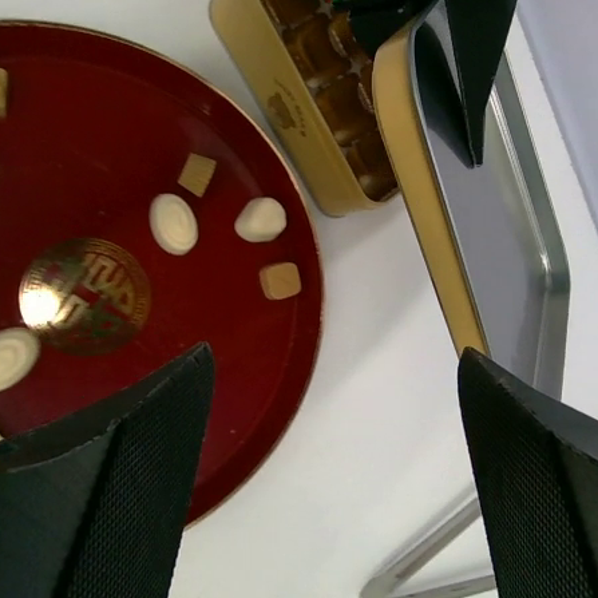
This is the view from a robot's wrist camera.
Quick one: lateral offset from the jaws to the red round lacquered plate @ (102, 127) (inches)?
Estimate: 5.7 in left.
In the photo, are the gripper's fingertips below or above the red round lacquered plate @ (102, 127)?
The gripper's fingertips appear below the red round lacquered plate @ (102, 127) in the photo.
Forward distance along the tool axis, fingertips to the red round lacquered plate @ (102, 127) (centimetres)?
19.5 cm forward.
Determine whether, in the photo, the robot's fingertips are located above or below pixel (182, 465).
In the photo, the robot's fingertips are above pixel (182, 465).
